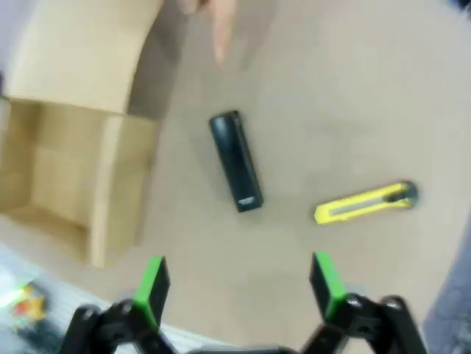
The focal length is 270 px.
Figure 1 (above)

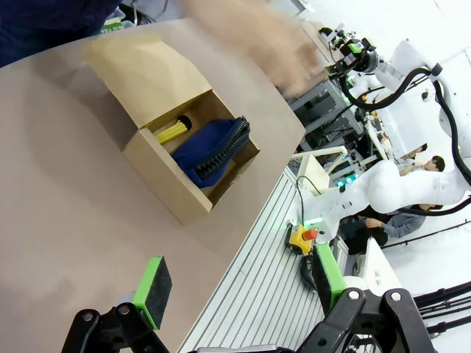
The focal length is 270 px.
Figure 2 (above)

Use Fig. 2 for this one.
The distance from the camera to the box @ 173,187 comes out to 17.5 in.
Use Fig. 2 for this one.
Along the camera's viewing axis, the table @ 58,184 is 14.0 in out.
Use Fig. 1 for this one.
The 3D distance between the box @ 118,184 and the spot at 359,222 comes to 11.7 in.
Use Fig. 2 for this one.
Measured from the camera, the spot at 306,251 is 34.3 in away.
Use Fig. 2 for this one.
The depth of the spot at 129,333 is 3.6 in.
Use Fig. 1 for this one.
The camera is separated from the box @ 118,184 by 11.1 in.
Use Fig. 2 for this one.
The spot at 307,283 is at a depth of 34.1 in.
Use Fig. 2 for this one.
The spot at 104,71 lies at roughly 15.6 in from the camera.
